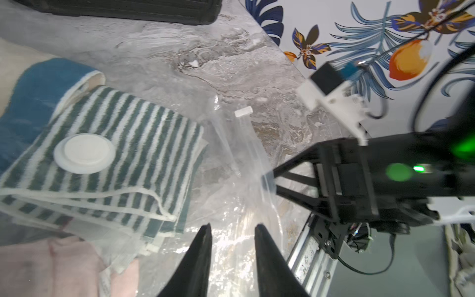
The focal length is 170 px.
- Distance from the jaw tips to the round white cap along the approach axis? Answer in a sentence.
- In the gripper's forward direction, the gap from the tips to the round white cap measures 102 millimeters.
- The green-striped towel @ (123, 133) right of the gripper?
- no
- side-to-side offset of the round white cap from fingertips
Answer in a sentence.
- The lateral offset of the round white cap from the gripper fingertips is 172 millimeters left.
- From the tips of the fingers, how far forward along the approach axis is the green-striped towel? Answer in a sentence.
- The forward offset of the green-striped towel from the gripper's fingertips along the gripper's pointing direction is 146 millimeters.
